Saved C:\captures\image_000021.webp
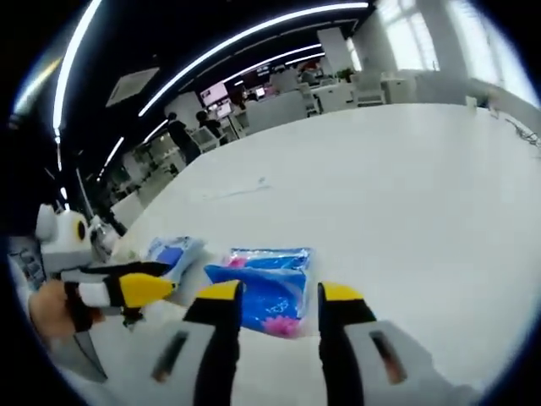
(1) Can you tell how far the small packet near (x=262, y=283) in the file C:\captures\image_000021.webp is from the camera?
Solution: 18.6 cm.
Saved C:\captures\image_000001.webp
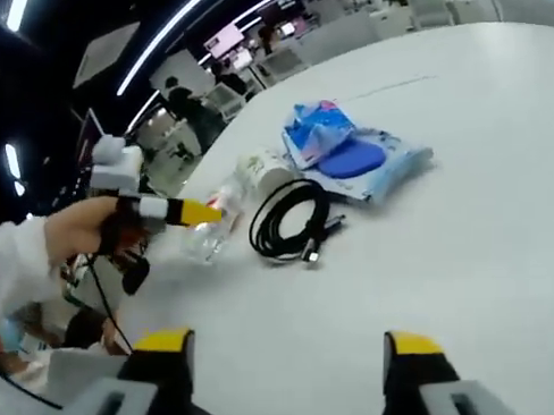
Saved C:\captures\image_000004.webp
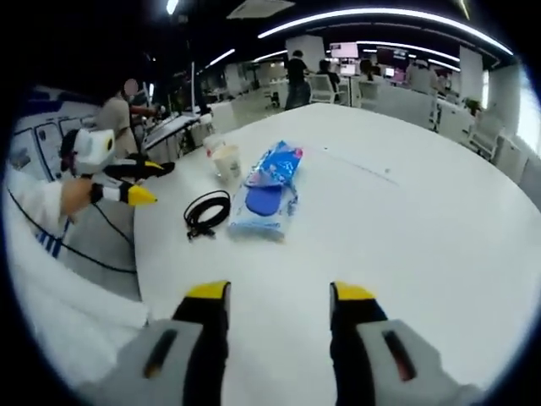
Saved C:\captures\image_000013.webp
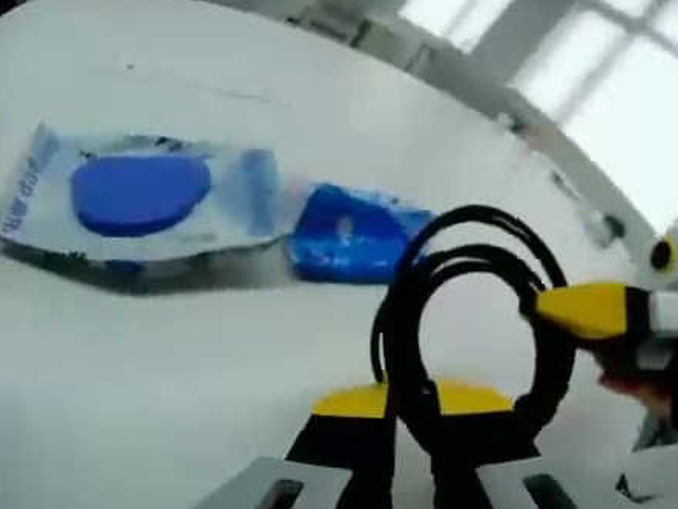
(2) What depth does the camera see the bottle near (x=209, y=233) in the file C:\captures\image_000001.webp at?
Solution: 34.9 cm.
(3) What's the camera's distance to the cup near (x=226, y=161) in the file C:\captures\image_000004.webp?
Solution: 39.4 cm.
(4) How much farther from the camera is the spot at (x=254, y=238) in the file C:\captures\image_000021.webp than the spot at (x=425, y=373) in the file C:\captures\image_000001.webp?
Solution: 22.3 cm.
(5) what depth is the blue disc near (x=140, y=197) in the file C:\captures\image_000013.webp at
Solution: 18.4 cm.
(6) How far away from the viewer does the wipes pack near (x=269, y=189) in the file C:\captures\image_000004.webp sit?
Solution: 37.5 cm.
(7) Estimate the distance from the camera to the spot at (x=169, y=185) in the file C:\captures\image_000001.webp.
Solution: 431.1 cm.
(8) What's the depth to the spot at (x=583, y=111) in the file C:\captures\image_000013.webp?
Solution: 170.1 cm.
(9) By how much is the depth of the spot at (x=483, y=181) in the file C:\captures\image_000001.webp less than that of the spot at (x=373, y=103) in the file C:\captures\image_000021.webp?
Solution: 202.0 cm.
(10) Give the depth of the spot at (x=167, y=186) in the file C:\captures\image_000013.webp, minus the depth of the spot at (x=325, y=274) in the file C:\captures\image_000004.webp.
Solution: -3.5 cm.
